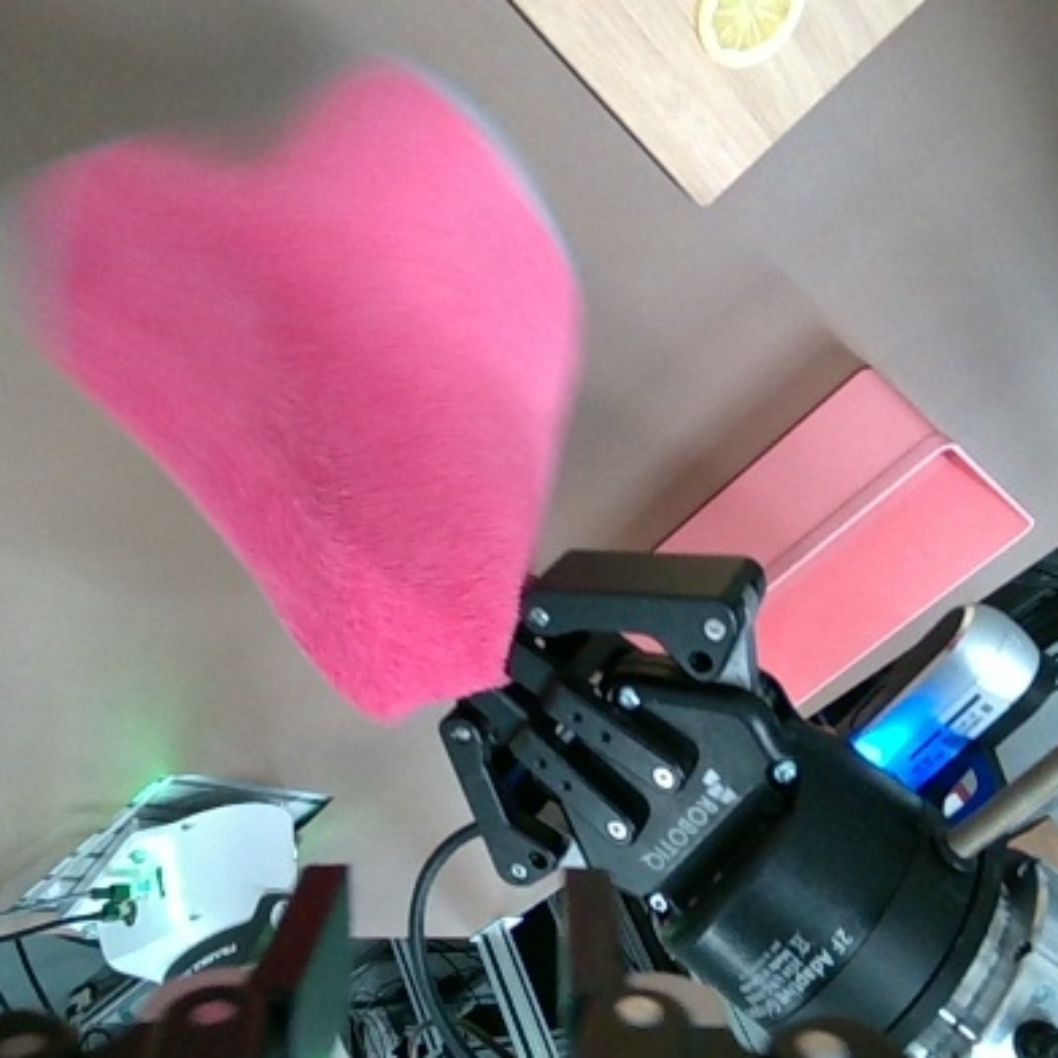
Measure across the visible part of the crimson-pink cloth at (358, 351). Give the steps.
Physical span ~ 13.9 cm
Opposite edges: (192, 496), (536, 197)
Apparent span = sqrt((536 - 192)**2 + (496 - 197)**2) = 456 px
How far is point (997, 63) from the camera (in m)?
0.646
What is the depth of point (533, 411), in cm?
29.5
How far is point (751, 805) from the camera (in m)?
0.288
